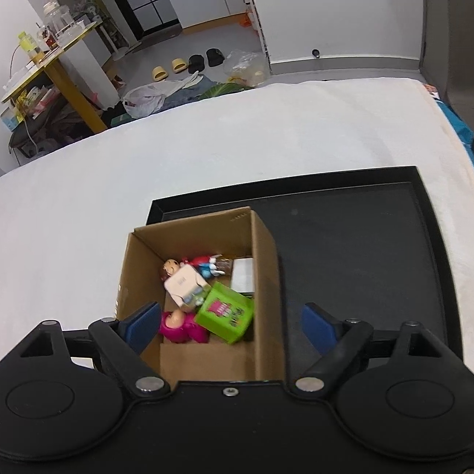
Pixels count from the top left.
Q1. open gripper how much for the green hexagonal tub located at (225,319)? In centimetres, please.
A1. Somewhere near 5.4 cm.

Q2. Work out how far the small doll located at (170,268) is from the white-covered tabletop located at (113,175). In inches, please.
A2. It comes to 13.1 in.

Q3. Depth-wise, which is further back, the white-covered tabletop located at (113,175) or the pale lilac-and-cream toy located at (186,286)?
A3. It would be the white-covered tabletop.

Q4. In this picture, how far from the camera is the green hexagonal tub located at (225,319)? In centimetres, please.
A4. It's 27.2 cm away.

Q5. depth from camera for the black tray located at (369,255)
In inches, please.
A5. Looks like 12.6 in.

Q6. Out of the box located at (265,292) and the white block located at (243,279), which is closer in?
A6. The box is closer to the camera.

